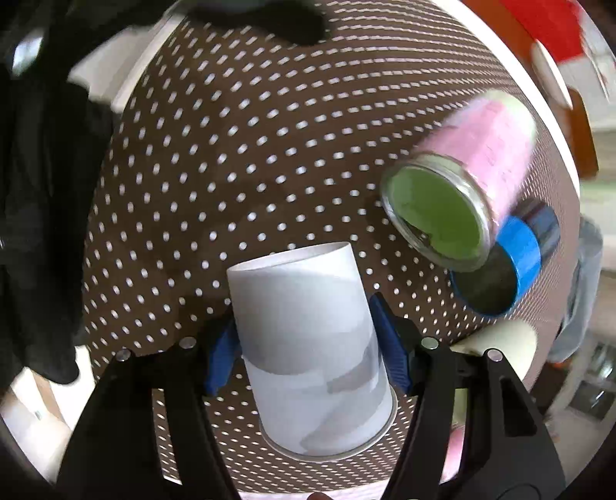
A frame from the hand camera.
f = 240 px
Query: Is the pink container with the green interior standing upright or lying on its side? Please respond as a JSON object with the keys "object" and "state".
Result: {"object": "pink container with green interior", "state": "lying on its side"}
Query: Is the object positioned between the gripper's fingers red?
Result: No, it is white.
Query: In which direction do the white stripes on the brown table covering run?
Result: The brown table covering is patterned with white dots rather than stripes.
Query: Camera-to-white paper cup at (308, 338) range? Give it in mm.
Result: 75
